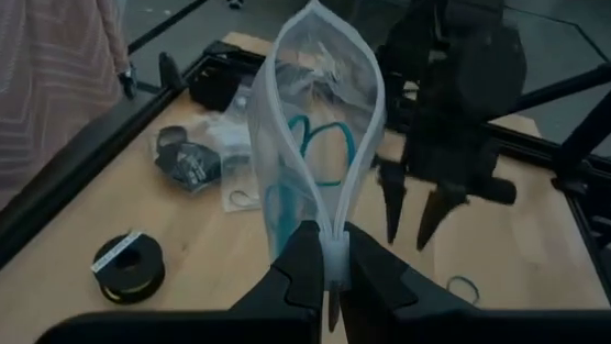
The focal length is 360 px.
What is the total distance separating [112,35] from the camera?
4.309ft

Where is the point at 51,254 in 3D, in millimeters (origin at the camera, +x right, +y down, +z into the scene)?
(-284, 92, 388)

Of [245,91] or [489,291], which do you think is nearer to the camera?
[489,291]

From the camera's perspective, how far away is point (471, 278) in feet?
1.56

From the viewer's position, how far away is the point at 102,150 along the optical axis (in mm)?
494

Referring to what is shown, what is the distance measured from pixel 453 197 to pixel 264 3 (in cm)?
309.4

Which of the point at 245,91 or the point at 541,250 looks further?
the point at 245,91

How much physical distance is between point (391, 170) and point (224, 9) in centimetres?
287.6

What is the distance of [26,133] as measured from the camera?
1.08 metres

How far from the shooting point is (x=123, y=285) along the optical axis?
1.134 feet

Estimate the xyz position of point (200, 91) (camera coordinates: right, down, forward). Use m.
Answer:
(-0.189, -0.144, 0.636)

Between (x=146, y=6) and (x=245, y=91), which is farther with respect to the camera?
(x=146, y=6)

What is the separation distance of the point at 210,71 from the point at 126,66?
984 mm

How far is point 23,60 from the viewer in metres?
1.00

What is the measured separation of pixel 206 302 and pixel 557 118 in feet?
9.46

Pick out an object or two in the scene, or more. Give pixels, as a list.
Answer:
- clear bag [313, 140]

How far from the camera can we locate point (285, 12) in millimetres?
2989

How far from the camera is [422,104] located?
0.38 meters
